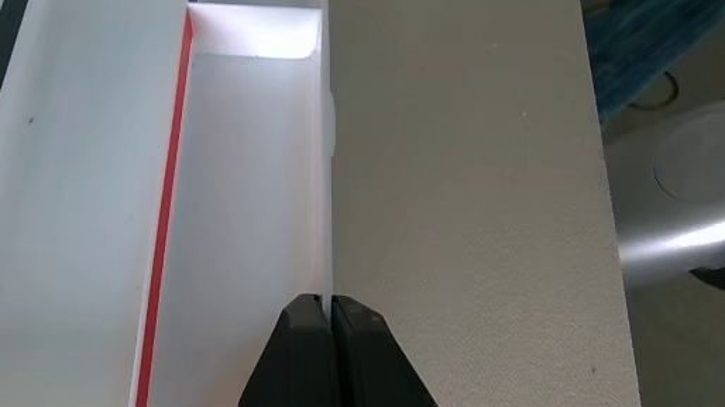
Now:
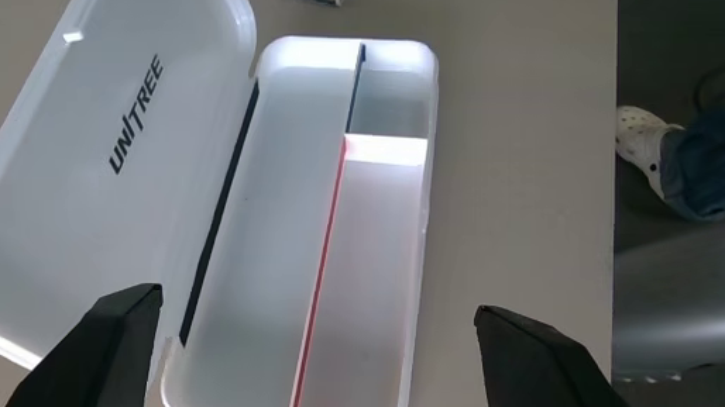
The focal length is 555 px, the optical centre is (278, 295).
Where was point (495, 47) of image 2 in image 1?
out of view
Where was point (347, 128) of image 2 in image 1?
[194, 1]
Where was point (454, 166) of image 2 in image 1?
[362, 52]
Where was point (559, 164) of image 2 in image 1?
[511, 41]
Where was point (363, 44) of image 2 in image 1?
out of view
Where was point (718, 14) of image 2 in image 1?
out of view
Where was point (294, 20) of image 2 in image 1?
out of view
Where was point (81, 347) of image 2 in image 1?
on the gripper
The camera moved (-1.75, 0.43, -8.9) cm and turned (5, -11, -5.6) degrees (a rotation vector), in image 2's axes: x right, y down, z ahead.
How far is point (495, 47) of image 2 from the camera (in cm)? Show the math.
In image 1: out of view, so can't triangulate
Estimated depth ≈ 28.0 cm
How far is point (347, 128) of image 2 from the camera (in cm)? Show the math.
In image 1: (194, 1)
Lens distortion: small
Corrected for the turn = (194, 1) rotated by (-5, 11, 5.6) degrees = (328, 61)
Shift in y = 61 - 128 = -67 px
Pixels from centre = 61 - 295 = -234 px
Depth = (focal length * move down - pixels from centre * move ahead) / shift = (555 * 0.43 - (-234) * (-8.9)) / (-67) = (238.65 - 2082.6) / (-67) = -1843.95 / (-67) = 27.5 cm
